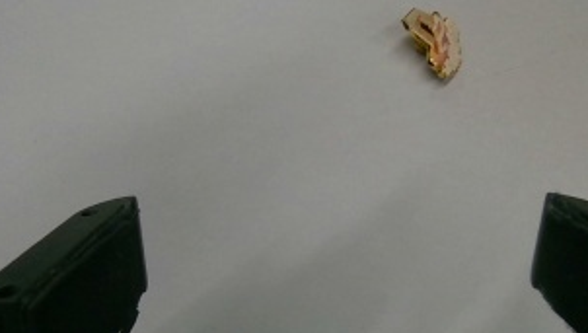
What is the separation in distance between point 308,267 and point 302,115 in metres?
0.06

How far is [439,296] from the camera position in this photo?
133 mm

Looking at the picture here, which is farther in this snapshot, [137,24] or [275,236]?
[137,24]

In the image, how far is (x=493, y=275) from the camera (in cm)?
13.8

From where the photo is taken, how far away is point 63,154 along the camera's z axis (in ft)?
0.52

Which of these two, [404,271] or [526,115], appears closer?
[404,271]

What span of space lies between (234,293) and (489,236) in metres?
0.09

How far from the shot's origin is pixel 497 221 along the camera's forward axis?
14.9 centimetres

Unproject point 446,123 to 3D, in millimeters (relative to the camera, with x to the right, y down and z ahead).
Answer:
(62, -17, 171)

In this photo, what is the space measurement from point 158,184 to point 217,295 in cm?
4.7

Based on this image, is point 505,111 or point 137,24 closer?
point 505,111

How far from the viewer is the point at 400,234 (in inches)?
5.70

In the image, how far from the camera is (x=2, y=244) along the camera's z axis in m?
0.14

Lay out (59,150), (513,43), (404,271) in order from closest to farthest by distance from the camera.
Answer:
(404,271)
(59,150)
(513,43)

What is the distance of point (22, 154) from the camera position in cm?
15.8

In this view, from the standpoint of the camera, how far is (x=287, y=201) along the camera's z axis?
15.0 cm

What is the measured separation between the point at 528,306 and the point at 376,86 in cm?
10.1

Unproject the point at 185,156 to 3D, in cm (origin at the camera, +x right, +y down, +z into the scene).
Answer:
(-4.1, -0.4, 15.9)

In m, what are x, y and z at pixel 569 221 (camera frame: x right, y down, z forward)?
(0.053, 0.010, 0.080)

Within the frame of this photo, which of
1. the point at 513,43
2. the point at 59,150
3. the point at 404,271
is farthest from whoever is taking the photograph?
the point at 513,43

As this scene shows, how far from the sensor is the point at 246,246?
0.463ft

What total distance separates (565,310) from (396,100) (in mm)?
110

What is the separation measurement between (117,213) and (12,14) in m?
0.17
